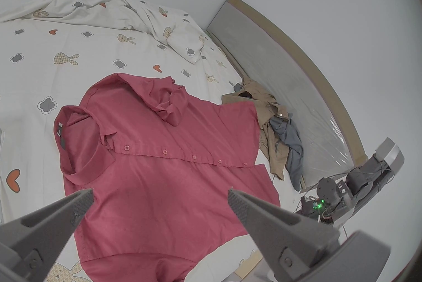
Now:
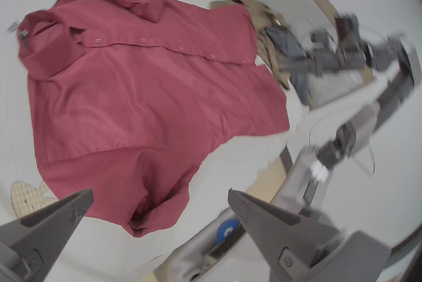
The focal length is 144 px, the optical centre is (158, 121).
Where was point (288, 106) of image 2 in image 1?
[280, 198]
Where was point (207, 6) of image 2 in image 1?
[220, 101]
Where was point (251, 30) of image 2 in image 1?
[256, 127]
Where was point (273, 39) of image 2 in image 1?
[275, 128]
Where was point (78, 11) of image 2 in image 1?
[111, 109]
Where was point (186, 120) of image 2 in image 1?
[191, 229]
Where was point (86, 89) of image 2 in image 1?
[116, 200]
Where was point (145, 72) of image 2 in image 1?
[163, 184]
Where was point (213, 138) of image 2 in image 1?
[209, 242]
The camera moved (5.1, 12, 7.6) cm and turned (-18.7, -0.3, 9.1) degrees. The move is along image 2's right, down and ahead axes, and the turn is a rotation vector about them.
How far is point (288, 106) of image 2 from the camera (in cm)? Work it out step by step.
Match in image 1: (280, 198)
Lens distortion: too large to triangulate
Depth by eye ≈ 41.9 cm
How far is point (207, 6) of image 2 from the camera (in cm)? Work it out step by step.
Match in image 1: (220, 101)
Lens distortion: too large to triangulate
Depth by eye ≈ 45.6 cm
